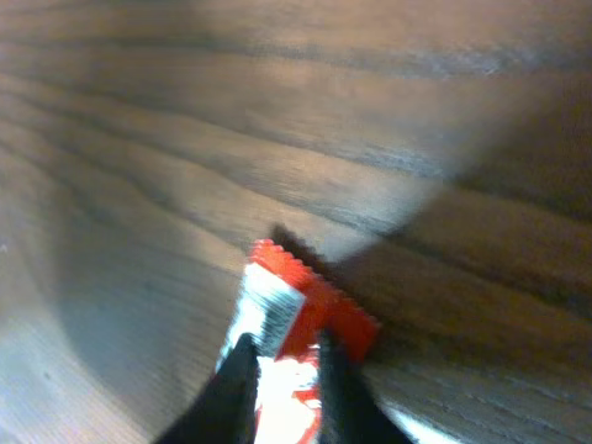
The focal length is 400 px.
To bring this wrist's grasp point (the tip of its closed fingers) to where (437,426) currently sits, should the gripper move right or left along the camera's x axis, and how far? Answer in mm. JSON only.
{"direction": "right", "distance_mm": 33}

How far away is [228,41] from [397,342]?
0.262 ft

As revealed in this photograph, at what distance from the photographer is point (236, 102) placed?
0.098m

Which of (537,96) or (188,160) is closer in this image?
(537,96)

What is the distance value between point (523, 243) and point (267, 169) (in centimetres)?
5.6

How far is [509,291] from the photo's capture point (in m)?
0.072

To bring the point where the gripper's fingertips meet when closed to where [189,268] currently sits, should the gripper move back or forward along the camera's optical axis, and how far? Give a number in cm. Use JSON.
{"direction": "forward", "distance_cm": 2.7}

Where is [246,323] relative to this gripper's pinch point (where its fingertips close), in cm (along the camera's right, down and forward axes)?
(-0.9, -0.8, 0.7)

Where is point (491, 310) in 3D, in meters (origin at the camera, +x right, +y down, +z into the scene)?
(0.036, 0.016, 0.074)

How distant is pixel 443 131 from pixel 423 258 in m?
0.024

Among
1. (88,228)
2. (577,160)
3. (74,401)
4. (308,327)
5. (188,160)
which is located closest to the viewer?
(577,160)

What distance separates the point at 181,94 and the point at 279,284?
0.059 metres

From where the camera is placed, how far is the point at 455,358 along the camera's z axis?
0.080 meters

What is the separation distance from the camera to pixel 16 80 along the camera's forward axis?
0.539ft

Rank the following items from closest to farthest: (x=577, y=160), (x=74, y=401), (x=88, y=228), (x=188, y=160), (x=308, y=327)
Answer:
(x=577, y=160), (x=308, y=327), (x=188, y=160), (x=88, y=228), (x=74, y=401)

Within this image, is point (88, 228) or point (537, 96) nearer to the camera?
point (537, 96)

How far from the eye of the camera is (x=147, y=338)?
0.473ft

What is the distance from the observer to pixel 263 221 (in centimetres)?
10.1

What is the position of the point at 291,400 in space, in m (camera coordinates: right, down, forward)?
(-0.001, 0.042, 0.093)

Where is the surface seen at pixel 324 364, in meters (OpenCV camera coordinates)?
(0.006, 0.028, 0.078)

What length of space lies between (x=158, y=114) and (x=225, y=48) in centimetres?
3.2

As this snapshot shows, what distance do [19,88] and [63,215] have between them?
0.058m

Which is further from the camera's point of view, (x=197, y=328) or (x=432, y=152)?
(x=197, y=328)

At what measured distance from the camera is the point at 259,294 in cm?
9.7

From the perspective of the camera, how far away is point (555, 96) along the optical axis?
6.2 centimetres

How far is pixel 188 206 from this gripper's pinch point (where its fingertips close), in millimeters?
53

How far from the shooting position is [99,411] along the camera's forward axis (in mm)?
182
